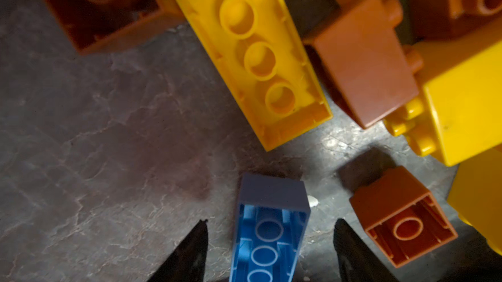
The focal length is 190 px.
For the TCP to reach the small blue brick at (x=271, y=246), what translation is needed in the TCP frame? -> Go 0.1 centimetres right, 0.5 centimetres down and 0.4 centimetres back.
